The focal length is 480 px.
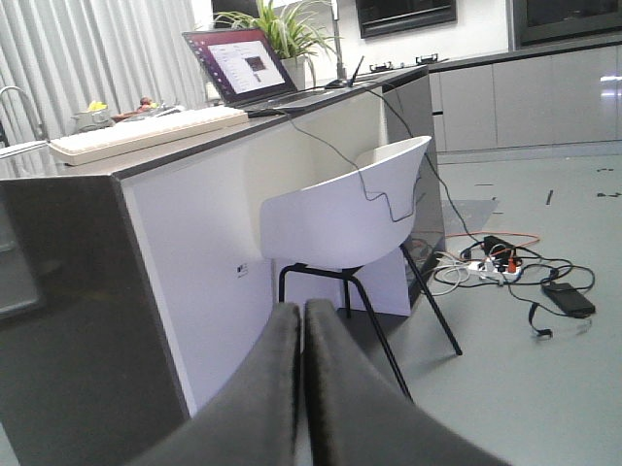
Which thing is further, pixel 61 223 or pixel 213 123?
pixel 213 123

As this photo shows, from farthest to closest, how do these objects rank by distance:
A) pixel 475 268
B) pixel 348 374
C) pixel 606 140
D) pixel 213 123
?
pixel 606 140, pixel 475 268, pixel 213 123, pixel 348 374

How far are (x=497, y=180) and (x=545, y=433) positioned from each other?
241.6cm

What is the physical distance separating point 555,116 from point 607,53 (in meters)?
0.522

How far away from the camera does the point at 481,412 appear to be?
4.625ft

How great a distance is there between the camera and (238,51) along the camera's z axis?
1419 millimetres

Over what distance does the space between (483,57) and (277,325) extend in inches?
159.84

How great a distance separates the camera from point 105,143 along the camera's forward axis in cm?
93.3

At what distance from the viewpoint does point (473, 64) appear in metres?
3.724

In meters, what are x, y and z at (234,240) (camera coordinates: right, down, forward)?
(-0.201, 0.085, 1.469)

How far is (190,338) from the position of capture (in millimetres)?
1331

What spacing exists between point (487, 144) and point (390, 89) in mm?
2430

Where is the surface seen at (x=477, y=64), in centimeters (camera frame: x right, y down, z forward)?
(136.4, -114.3, 371.2)

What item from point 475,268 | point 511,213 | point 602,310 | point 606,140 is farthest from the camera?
point 606,140

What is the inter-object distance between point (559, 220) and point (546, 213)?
0.462 feet

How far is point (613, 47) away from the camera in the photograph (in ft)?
10.726

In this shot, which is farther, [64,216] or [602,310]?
[602,310]

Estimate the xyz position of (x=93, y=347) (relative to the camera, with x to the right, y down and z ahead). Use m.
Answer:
(-0.416, 0.271, 0.973)

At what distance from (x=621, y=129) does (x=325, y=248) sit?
3.105m

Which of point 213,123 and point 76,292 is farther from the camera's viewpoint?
point 213,123

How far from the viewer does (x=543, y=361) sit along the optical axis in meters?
1.562

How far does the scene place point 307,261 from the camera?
1449 millimetres

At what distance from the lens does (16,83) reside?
3350mm
